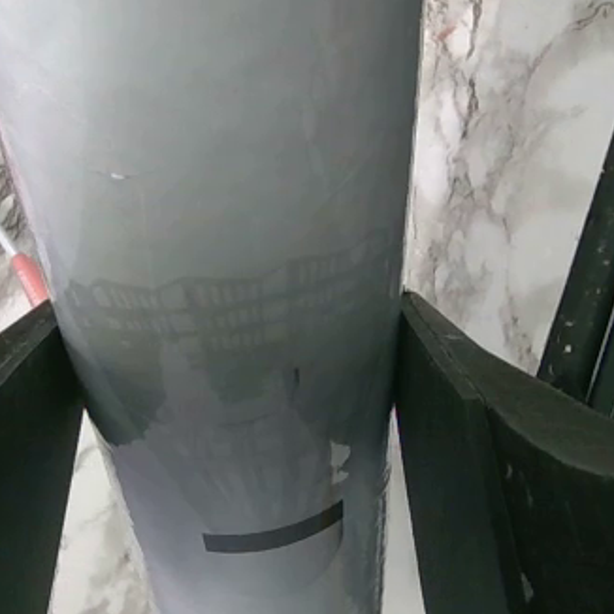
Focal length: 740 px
Operator: fingers to the long white cylindrical tube @ (x=232, y=96) how far
Measure in centimetres. Round it. Digits only.
Robot: 7
